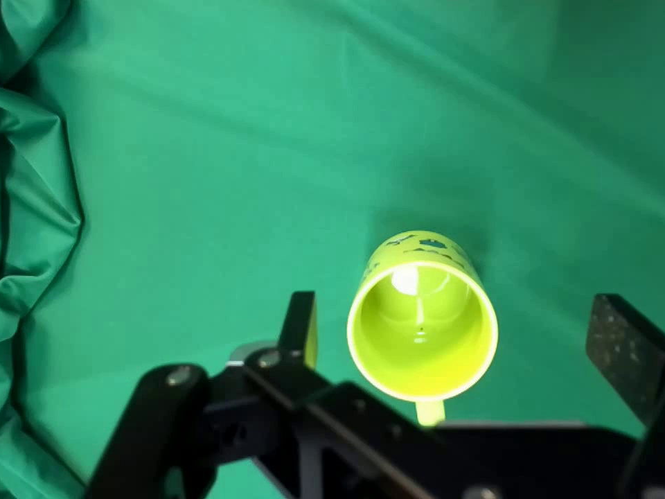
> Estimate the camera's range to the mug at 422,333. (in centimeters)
It's about 36.5 centimeters away.
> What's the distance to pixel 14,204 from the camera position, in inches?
Approximately 16.0 inches.
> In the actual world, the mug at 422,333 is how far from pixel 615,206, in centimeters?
Best guess: 16.0 centimeters.
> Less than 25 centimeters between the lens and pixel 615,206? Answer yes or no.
No.
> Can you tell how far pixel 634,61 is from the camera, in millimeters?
It's about 321 millimeters away.
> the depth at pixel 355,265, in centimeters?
38.1 centimeters.
